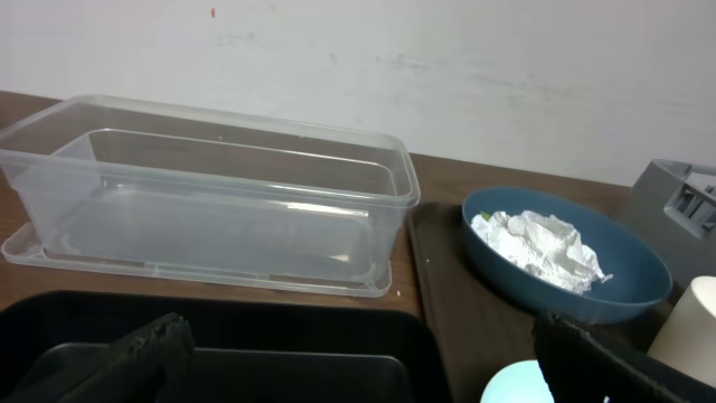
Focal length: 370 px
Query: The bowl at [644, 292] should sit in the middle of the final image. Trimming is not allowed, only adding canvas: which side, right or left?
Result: Right.
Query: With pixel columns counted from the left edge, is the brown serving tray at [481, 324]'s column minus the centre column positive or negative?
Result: Positive.
